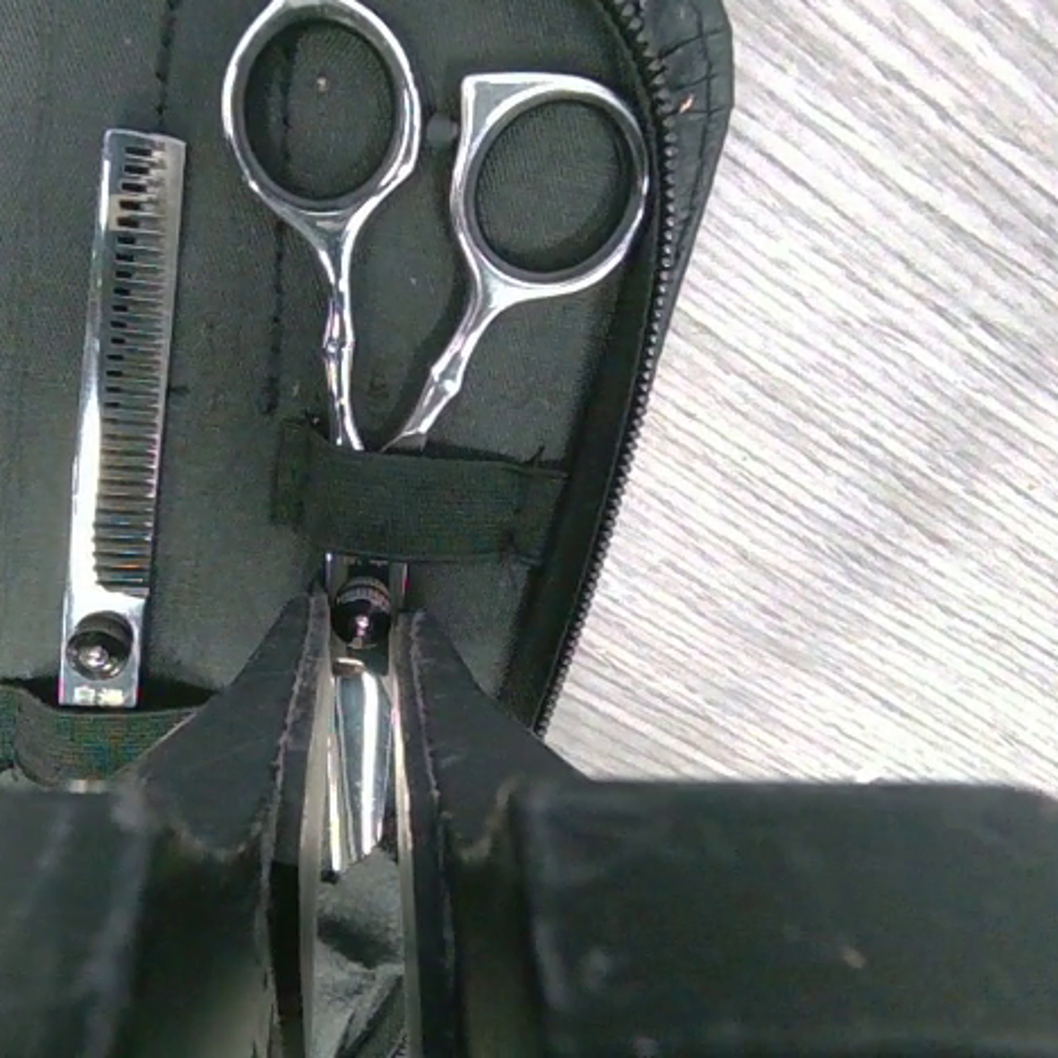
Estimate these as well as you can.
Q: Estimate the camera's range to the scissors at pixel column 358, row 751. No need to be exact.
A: It's about 6 in away.
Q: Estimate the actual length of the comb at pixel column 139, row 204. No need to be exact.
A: 3 in.
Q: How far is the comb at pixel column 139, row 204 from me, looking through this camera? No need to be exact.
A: The camera is 5 in from the comb at pixel column 139, row 204.
